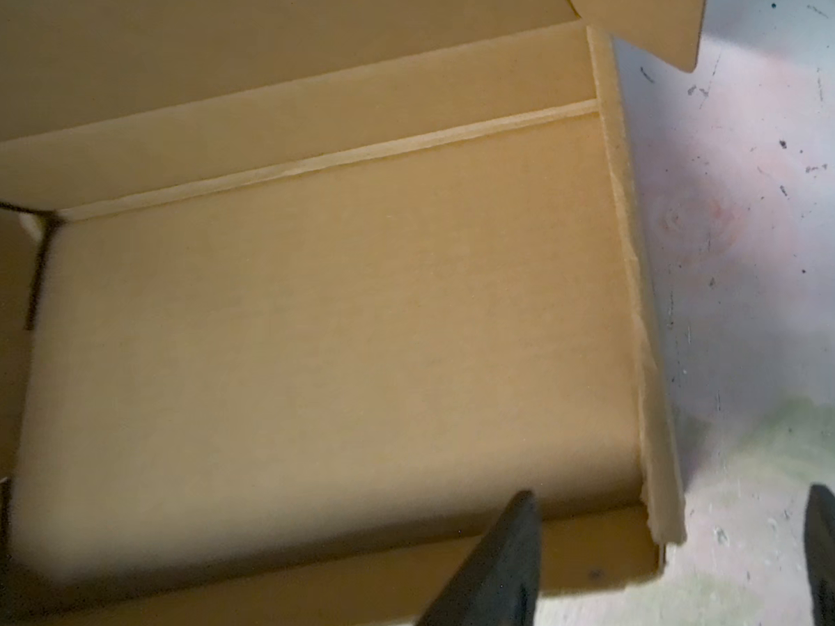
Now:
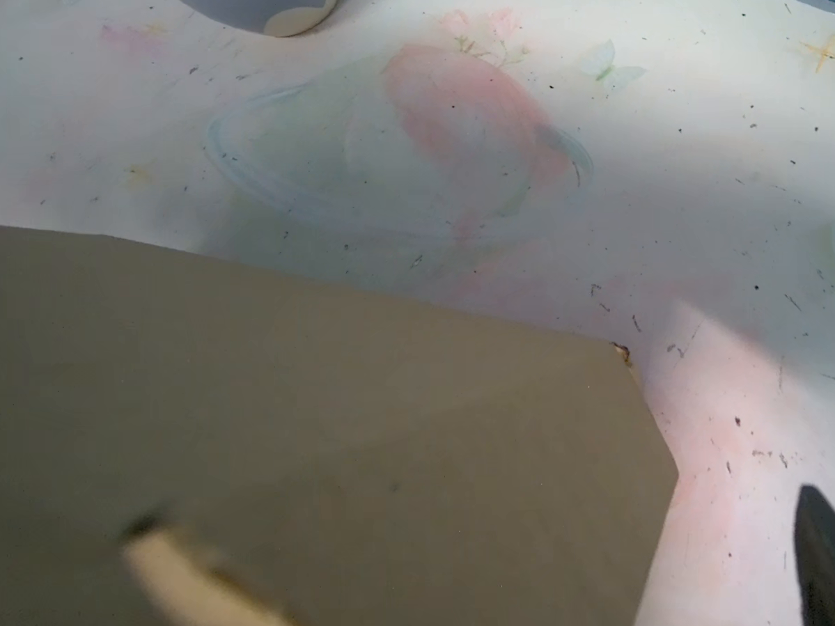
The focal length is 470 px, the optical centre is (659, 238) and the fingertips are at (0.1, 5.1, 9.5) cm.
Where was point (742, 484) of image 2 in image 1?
[801, 202]
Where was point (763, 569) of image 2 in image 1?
out of view
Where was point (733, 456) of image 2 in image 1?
[786, 179]
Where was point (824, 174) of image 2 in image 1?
out of view
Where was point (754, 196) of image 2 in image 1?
out of view
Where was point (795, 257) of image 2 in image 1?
out of view
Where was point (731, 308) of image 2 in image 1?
[750, 33]
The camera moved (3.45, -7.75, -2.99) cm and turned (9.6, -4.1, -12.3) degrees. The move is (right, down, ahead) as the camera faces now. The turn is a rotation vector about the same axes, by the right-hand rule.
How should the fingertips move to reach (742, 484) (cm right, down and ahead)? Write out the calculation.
In image 1: (801, 202)
Lens distortion: small, but non-square pixels can throw off triangulation
Estimated depth ≈ 22.9 cm
Right of the camera ≈ 4.0 cm
Down from the camera ≈ 11.1 cm
From the fingertips = (right, down, depth) − fingertips = (4.0, 11.1, 22.9) − (0.1, 5.1, 9.5) = (3.9, 6.0, 13.4) cm
Would closing now pinch that exact spot? no
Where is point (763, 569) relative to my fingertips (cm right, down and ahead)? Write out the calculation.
In image 1: out of view, so can't triangulate
Estimated depth ≈ 21.4 cm
Right of the camera ≈ 4.7 cm
Down from the camera ≈ 14.0 cm
From the fingertips = (right, down, depth) − fingertips = (4.7, 14.0, 21.4) − (0.1, 5.1, 9.5) = (4.6, 8.9, 11.9) cm
Would closing now pinch that exact spot? no
